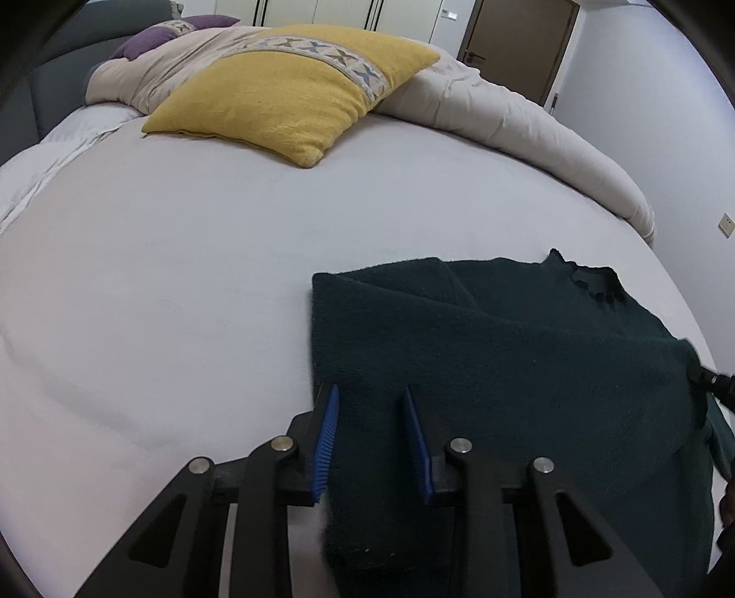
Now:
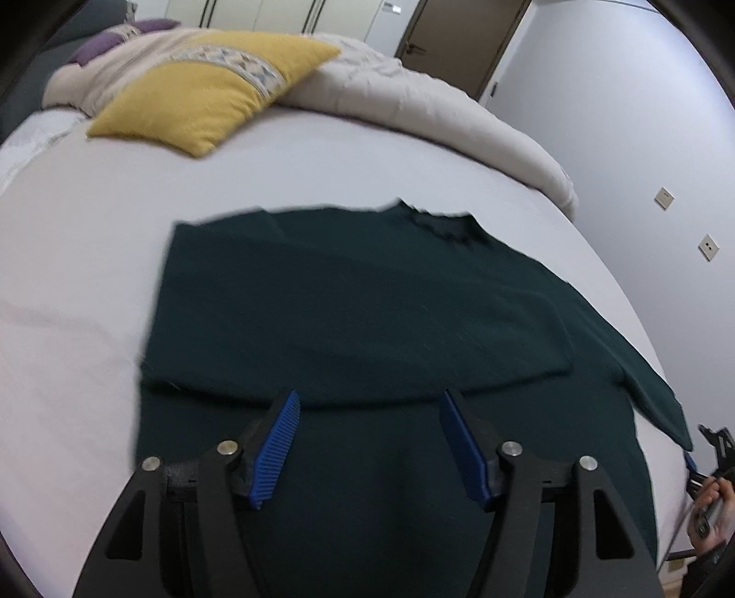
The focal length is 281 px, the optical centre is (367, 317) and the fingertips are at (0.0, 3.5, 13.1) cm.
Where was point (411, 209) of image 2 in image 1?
[567, 263]
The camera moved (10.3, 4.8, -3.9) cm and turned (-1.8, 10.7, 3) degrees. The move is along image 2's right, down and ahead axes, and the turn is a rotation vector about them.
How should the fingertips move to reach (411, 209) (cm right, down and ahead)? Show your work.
In image 1: (567, 263)
Lens distortion: too large to triangulate
Depth: about 30.1 cm
Right of the camera: about 5.0 cm
Down from the camera: about -12.3 cm
From the fingertips = (right, down, depth) - fingertips = (5.0, -12.3, 30.1) - (0.0, 3.5, 13.1) = (5.0, -15.8, 17.0) cm
Between the fingers? no
